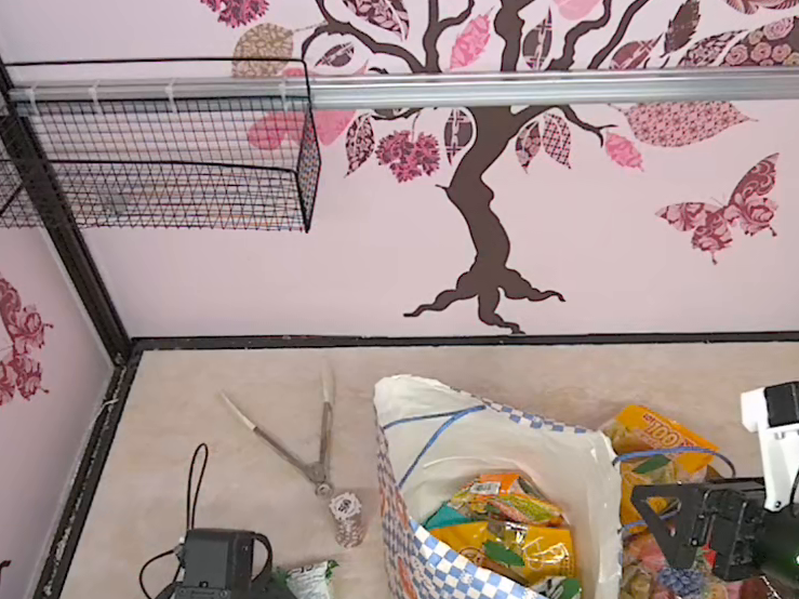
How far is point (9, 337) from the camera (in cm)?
99.3
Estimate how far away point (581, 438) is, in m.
0.81
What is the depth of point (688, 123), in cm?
101.3
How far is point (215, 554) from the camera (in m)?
0.70
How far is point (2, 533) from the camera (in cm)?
96.1
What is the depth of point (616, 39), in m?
0.92
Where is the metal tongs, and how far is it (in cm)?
(321, 482), 106.1 cm
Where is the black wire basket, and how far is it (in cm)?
(122, 167), 124.1 cm
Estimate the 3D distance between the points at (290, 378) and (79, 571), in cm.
39.5
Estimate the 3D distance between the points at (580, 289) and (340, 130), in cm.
44.0
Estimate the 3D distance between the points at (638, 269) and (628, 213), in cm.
10.4
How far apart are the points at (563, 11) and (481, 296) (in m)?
0.44
